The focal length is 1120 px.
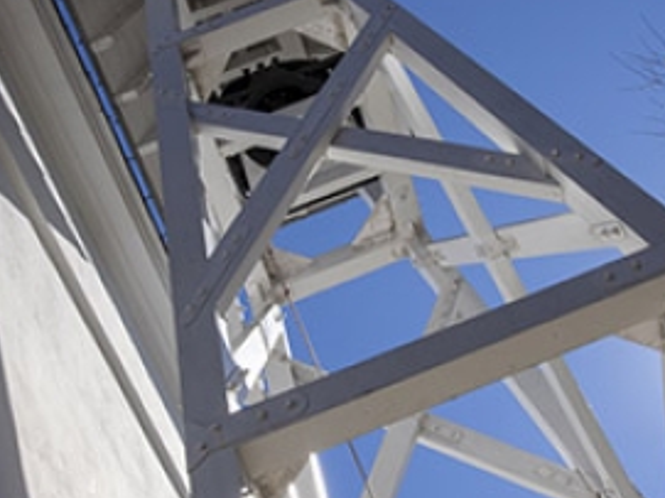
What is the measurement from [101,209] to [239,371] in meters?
1.28

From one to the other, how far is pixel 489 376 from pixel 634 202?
646 millimetres

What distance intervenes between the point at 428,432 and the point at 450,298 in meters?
0.69

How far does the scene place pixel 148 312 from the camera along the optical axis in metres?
5.46

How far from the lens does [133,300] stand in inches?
210

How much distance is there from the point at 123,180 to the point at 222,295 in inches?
95.2

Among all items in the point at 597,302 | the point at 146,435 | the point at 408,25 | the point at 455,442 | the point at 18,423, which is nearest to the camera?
the point at 597,302

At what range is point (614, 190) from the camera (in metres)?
2.94

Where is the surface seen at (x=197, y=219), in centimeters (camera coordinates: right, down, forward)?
(-41, -9, 337)

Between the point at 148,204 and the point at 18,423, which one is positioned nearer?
the point at 18,423

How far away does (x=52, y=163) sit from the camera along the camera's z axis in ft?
15.5

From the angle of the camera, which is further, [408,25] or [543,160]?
[408,25]

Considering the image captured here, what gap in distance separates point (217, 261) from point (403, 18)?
4.21 feet

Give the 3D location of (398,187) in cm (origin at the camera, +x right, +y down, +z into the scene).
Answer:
(35, -32, 588)

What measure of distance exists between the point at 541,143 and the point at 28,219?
1.91m

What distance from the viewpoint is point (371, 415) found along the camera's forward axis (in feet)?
8.33

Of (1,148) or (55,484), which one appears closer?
(55,484)

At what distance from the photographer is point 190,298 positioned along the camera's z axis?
3.04m

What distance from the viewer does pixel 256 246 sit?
3155mm

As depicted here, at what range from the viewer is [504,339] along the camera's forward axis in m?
2.52

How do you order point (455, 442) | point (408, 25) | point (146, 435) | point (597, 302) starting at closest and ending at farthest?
1. point (597, 302)
2. point (408, 25)
3. point (146, 435)
4. point (455, 442)

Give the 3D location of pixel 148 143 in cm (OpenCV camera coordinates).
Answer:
(-98, -56, 591)

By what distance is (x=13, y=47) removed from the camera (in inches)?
185
